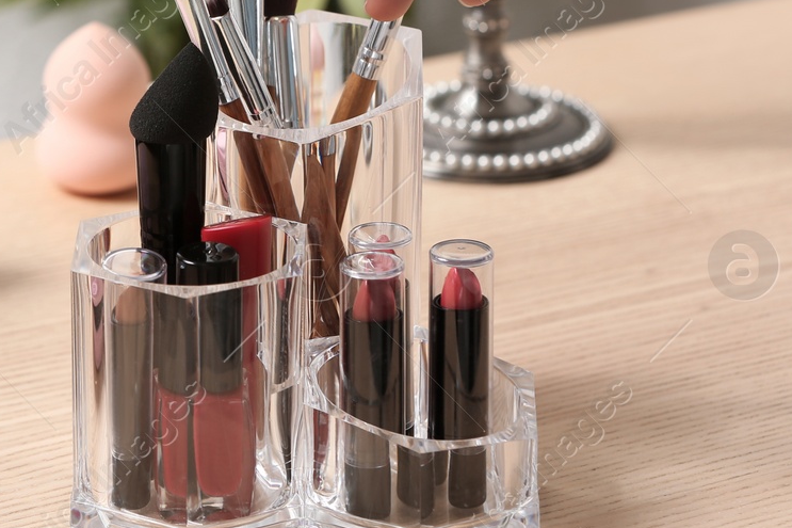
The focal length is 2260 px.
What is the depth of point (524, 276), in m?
0.799
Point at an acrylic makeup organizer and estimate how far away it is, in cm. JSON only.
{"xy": [280, 360], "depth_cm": 64.5}
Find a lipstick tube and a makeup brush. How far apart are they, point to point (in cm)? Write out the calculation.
Lipstick tube: pixel (463, 362), depth ≈ 63.2 cm
Makeup brush: pixel (214, 52), depth ≈ 69.3 cm
Difference in the image plane ≈ 10.9 cm
Depth difference = 69.3 − 63.2 = 6.1 cm
Total distance = √(difference in the image plane² + depth difference²) = √(10.9² + 6.1²) = 12.5 cm
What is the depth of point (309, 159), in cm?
67.7
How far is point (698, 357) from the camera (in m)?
0.737
